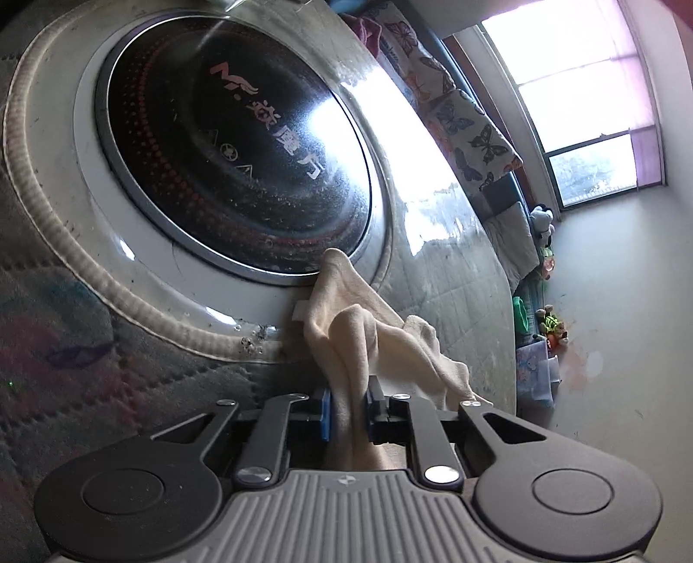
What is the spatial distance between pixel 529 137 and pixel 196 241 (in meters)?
2.917

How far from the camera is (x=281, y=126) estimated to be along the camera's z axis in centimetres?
19.6

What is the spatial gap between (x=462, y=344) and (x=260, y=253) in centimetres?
27.6

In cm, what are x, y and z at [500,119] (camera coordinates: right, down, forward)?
(104.9, -128.4, 177.1)

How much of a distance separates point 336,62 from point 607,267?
9.312 ft

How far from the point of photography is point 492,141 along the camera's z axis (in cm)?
155.7

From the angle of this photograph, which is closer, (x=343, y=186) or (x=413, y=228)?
(x=343, y=186)

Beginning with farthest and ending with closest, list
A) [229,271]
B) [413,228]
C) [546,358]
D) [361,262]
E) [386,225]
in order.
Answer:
1. [546,358]
2. [413,228]
3. [386,225]
4. [361,262]
5. [229,271]

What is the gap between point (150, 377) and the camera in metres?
0.105

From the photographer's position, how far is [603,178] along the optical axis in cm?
222.7

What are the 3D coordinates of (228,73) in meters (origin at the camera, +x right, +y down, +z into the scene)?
(-0.080, -0.156, 0.164)

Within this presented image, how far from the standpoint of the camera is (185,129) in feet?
0.445

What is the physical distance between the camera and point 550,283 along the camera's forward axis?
2.421 metres

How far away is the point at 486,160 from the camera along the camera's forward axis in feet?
5.401

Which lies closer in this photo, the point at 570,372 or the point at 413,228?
the point at 413,228

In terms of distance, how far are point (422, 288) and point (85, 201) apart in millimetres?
275

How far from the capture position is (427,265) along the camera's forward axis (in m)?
0.324

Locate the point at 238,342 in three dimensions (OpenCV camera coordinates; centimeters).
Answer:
(-4.9, 1.7, 13.8)

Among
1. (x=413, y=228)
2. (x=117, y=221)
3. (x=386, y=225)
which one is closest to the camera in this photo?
(x=117, y=221)

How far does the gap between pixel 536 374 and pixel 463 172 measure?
4.469 feet

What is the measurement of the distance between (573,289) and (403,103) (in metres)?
2.554

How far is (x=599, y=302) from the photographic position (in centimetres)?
198.5

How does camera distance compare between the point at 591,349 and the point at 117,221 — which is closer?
the point at 117,221
